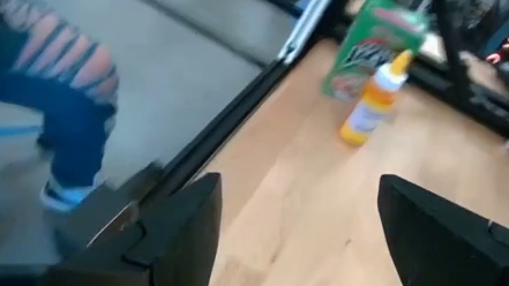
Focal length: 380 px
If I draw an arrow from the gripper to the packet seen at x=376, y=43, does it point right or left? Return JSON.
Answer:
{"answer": "right"}
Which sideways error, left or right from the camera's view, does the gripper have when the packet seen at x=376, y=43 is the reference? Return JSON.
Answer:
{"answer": "left"}
